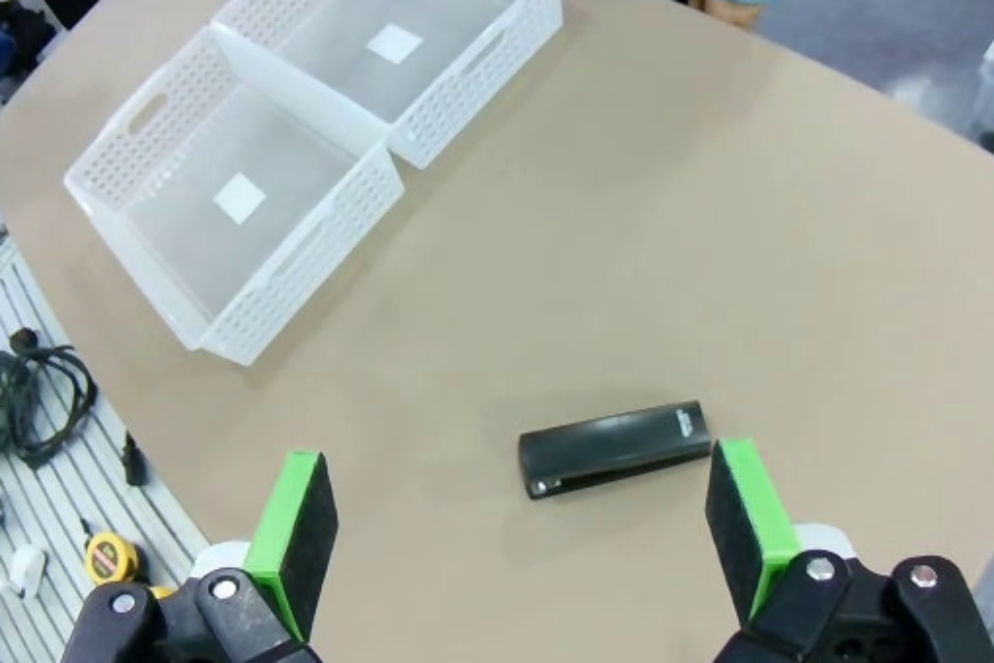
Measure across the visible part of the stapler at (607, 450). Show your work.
Actual size: about 11.3 cm
Edges: (519, 468), (706, 431)
Apparent size = sqrt((706 - 519)^2 + (468 - 431)^2) = 191 px
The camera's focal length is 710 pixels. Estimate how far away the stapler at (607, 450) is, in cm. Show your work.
Distance from the camera = focal length * actual size / apparent size = 710 * 11.3 / 191 = 42.0 cm
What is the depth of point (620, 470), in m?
0.417
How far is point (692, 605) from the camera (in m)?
0.386
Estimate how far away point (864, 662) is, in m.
0.086
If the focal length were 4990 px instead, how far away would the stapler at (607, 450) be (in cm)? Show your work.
Distance from the camera = focal length * actual size / apparent size = 4990 * 11.3 / 191 = 295.2 cm
